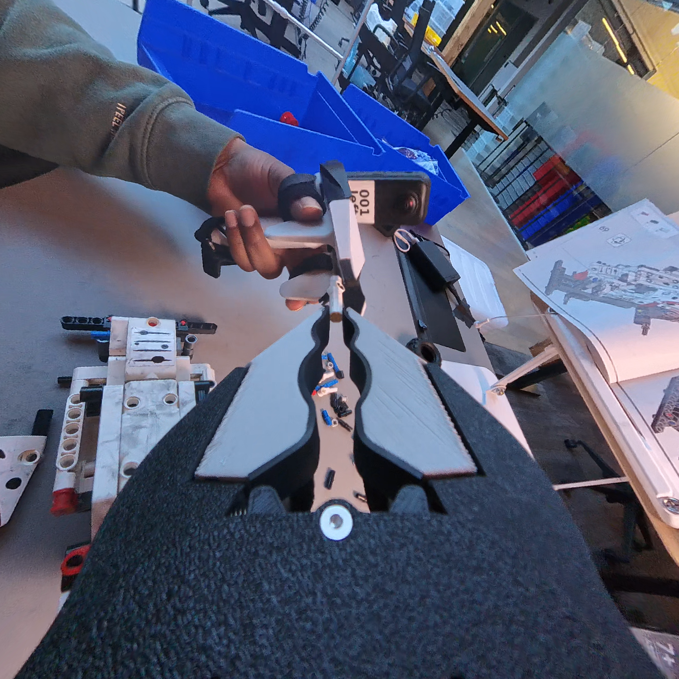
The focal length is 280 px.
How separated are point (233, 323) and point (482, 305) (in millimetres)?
1221

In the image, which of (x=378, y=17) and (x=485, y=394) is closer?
(x=485, y=394)

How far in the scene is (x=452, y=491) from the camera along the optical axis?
0.06m

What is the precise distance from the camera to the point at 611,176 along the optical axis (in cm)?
333.3

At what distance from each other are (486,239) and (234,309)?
12.418 feet

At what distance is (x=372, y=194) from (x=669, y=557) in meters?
2.88

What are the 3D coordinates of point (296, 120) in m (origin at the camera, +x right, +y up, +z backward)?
(-0.080, 0.409, -0.531)

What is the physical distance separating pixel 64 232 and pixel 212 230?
134mm

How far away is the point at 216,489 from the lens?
0.199 ft

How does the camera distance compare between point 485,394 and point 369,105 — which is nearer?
point 485,394

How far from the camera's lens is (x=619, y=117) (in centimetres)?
341.8

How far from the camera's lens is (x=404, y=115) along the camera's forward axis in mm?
3268

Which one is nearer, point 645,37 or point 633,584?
point 633,584

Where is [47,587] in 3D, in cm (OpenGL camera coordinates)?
(-15.5, -13.2, -15.2)

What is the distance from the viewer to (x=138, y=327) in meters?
0.17

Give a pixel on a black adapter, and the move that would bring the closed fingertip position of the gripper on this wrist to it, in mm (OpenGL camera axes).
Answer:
[433, 265], offset (179, 127, -389)

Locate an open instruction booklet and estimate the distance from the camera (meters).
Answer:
[606,294], 0.298 meters

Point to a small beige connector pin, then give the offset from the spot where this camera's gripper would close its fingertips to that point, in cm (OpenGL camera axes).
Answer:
(335, 299), offset (-0.2, 0.5, 1.1)

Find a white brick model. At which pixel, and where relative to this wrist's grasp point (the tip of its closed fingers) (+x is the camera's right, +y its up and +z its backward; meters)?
[139,386], offset (-0.103, -0.038, 0.005)

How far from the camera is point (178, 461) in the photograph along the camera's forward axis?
6.6 centimetres

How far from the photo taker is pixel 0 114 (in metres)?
0.20
